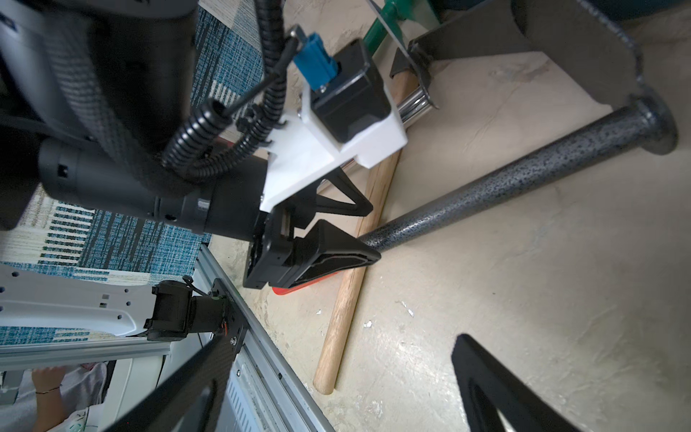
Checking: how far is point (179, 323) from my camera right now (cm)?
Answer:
41.9 centimeters
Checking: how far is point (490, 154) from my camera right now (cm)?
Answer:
21.0 centimeters
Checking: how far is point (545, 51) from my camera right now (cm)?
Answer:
18.5 centimeters
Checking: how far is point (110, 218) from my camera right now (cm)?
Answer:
61.0 centimeters
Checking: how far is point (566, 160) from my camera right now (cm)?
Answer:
15.2 centimeters
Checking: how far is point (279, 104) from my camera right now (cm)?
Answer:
11.5 centimeters
